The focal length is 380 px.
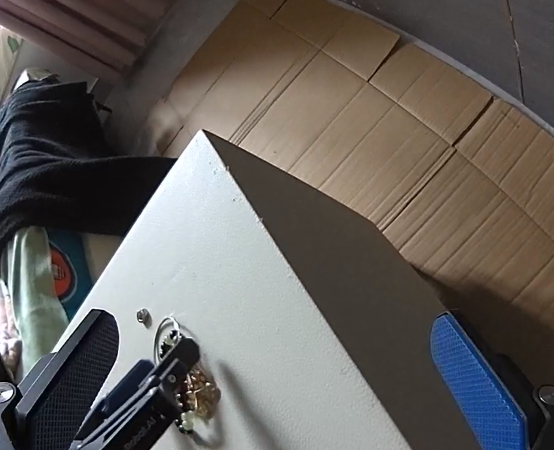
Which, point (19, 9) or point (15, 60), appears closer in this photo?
point (19, 9)

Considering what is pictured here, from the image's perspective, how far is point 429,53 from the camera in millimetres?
660

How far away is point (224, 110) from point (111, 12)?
0.76 metres

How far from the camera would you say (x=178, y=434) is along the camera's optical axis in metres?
0.25

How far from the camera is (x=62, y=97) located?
102.5cm

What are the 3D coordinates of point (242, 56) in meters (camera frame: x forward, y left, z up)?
(1.021, 0.099, 0.486)

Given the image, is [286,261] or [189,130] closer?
[286,261]

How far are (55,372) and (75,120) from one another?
117.9cm

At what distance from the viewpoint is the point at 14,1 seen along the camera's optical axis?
948 mm

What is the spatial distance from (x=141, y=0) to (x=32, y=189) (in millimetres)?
984

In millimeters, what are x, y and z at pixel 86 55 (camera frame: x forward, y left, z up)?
(1279, 770, 678)

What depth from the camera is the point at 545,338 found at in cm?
44.2

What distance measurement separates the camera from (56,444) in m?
0.07

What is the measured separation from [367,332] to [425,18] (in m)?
0.59

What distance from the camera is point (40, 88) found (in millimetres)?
999

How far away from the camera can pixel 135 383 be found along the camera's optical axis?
0.26 meters

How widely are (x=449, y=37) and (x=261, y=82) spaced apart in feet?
1.71

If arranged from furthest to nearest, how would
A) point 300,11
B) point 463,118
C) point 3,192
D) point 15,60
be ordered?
1. point 15,60
2. point 300,11
3. point 3,192
4. point 463,118

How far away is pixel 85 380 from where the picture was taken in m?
0.09

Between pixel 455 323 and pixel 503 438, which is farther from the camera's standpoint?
pixel 455 323

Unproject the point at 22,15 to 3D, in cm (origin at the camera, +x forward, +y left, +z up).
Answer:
(101.7, 95.3, 77.0)

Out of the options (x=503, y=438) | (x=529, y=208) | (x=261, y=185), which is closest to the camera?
(x=503, y=438)

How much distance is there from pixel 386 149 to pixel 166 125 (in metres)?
0.78
